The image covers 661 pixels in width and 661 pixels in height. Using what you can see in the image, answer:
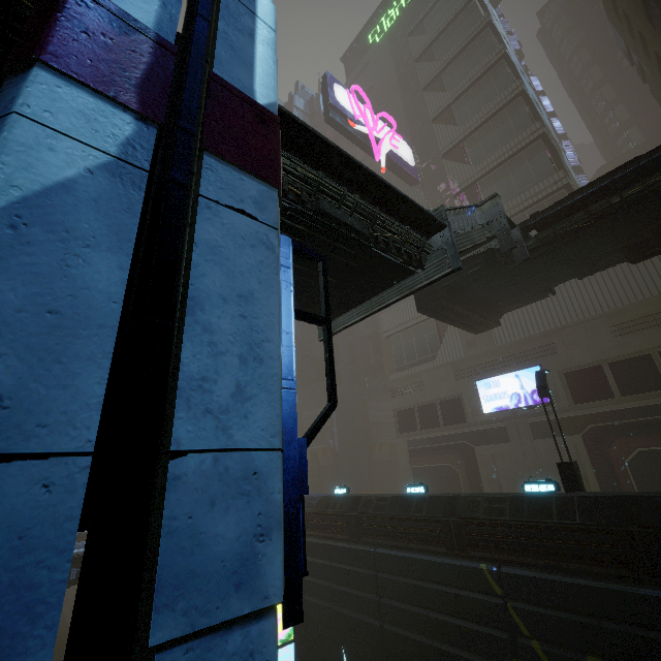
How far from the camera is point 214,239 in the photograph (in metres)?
2.68

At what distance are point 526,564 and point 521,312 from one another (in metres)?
20.7

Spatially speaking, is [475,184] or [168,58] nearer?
[168,58]

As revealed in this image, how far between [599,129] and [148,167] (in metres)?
92.0

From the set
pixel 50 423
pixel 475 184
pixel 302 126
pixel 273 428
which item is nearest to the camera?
pixel 50 423

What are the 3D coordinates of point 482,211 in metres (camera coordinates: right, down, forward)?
(6.34, -4.96, 13.75)

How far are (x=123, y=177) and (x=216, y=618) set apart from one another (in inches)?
112

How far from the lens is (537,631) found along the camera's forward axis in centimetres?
1040

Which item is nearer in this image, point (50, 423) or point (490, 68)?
point (50, 423)

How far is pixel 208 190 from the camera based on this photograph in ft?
9.22

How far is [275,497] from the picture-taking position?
2258 millimetres

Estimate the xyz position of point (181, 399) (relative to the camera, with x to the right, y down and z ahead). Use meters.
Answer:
(-0.94, 0.43, 2.09)

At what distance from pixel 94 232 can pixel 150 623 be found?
221cm

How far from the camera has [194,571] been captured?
1.82 meters

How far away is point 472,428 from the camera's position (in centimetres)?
2844

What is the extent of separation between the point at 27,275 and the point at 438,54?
55392 mm

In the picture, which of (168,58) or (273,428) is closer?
(273,428)

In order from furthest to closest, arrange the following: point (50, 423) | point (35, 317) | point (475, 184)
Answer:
point (475, 184)
point (35, 317)
point (50, 423)

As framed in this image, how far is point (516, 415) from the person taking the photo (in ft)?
84.8

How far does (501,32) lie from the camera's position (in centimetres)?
4106

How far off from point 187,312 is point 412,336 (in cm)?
3532

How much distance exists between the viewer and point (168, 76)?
2.93m

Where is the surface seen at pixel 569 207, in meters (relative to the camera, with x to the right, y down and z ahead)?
(9.03, -4.66, 12.48)
